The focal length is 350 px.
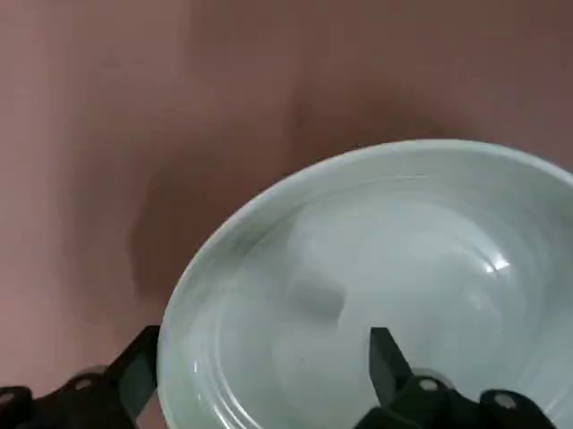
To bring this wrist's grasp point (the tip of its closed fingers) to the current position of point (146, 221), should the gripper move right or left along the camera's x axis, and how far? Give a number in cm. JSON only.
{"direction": "left", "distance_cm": 4.8}

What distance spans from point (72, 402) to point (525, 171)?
0.501 feet

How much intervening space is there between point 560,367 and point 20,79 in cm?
23.6

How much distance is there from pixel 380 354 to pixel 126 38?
13.9cm

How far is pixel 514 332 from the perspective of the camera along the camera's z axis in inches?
5.86

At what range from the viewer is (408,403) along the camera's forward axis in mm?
87

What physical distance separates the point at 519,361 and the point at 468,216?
71mm

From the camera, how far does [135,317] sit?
0.505 ft

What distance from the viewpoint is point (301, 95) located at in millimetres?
124

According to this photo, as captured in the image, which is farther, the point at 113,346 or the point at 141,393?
the point at 113,346

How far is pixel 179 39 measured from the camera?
11.8cm

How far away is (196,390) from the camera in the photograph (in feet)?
0.467

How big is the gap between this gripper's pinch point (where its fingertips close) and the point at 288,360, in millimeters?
15

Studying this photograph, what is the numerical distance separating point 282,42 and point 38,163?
10.0 cm

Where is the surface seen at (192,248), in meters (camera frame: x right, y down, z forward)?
(-0.039, 0.012, 0.144)

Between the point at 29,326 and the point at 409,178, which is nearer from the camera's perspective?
the point at 409,178

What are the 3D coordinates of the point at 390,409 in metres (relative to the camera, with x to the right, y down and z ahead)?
(0.024, 0.045, 0.081)

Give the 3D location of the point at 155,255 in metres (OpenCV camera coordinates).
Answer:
(-0.055, 0.015, 0.144)

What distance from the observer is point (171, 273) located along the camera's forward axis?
14.8 cm

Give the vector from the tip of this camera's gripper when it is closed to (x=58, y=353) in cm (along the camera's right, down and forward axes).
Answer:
(-9.7, 1.1, 0.2)

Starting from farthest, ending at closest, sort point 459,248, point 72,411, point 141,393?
point 459,248 → point 141,393 → point 72,411

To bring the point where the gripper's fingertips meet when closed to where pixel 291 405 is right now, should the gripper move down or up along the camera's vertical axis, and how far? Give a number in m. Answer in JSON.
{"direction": "down", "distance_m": 0.034}

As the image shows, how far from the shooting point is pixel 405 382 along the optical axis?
0.338ft

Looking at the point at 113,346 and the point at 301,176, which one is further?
the point at 113,346

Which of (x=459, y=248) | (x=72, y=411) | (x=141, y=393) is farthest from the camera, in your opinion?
(x=459, y=248)

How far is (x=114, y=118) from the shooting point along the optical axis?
0.413ft

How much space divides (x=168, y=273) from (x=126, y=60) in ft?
0.273
